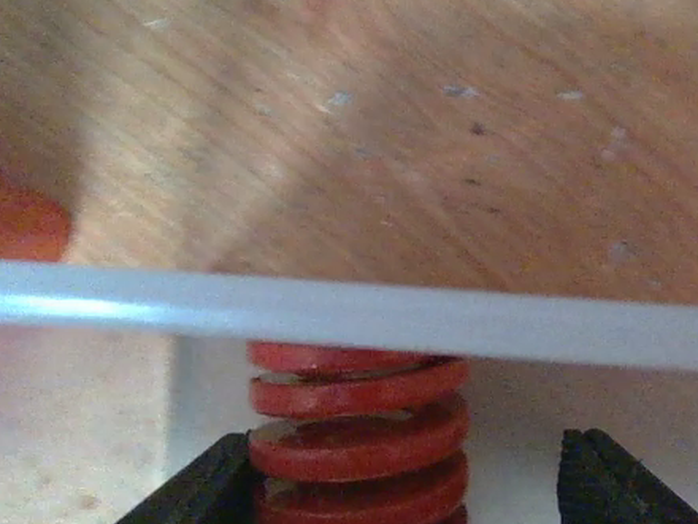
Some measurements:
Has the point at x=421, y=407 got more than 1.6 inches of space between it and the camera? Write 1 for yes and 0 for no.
1
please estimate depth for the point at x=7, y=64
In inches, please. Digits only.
4.4
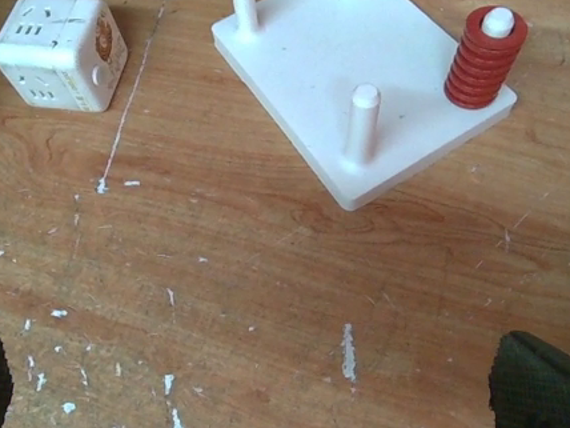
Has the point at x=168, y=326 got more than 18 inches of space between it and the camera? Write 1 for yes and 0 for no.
0
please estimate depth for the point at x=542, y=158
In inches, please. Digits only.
11.9
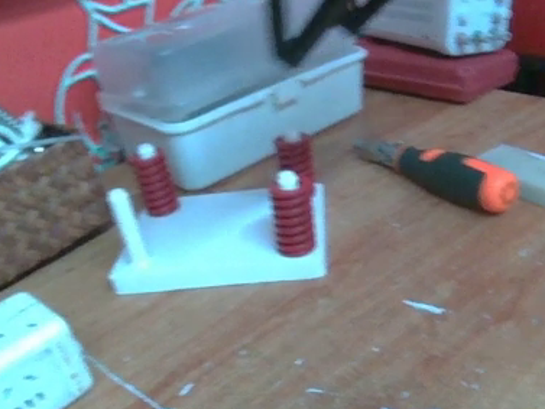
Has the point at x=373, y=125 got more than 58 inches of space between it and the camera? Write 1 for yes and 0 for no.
0
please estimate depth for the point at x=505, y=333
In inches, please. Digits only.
12.8
